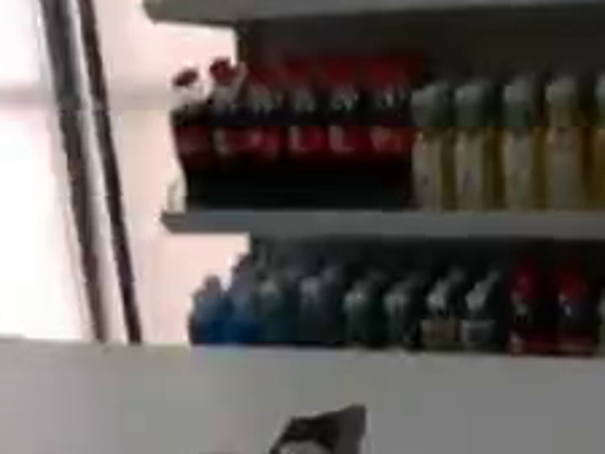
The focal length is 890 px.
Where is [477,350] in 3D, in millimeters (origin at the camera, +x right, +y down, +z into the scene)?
(281, 200, 1418)

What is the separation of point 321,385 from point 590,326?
838 mm

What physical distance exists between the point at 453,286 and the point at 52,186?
4.567 ft

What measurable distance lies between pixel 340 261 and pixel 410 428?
1142mm

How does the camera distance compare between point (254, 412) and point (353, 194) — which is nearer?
point (254, 412)

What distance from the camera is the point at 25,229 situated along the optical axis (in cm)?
265.5

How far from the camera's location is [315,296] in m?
1.542

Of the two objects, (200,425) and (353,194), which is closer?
(200,425)

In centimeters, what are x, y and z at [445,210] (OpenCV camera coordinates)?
(22.7, -2.5, 141.0)

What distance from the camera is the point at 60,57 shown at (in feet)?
7.959

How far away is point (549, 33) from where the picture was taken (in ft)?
5.281

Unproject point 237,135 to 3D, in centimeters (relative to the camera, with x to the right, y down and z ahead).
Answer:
(-9.8, -15.1, 155.1)

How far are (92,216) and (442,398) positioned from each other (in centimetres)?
200.4

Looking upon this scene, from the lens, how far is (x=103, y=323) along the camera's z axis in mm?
2521

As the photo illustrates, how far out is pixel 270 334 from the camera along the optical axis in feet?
5.209

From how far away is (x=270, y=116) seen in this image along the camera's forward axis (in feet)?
5.022

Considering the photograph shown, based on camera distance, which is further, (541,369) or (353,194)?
(353,194)

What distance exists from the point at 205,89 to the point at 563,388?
3.737ft

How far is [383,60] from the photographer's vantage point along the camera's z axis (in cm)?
150.8

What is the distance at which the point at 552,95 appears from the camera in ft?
4.343

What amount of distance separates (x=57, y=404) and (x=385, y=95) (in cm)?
89.4
